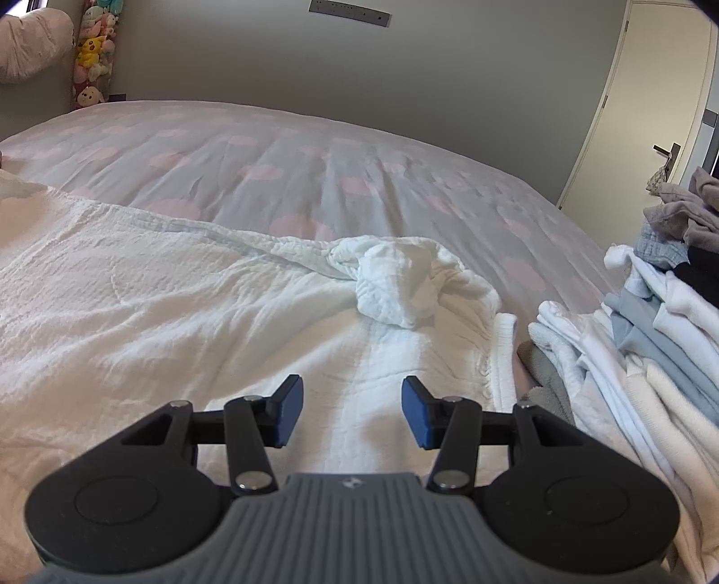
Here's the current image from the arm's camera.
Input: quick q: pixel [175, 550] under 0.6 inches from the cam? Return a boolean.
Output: false
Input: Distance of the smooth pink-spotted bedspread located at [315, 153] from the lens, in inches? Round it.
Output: 24 inches
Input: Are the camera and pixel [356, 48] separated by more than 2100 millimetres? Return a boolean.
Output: false
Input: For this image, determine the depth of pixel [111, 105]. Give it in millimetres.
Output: 777 millimetres
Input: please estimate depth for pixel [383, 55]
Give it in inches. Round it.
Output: 58 inches
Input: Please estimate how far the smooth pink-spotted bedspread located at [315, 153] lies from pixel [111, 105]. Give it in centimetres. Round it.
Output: 86 centimetres
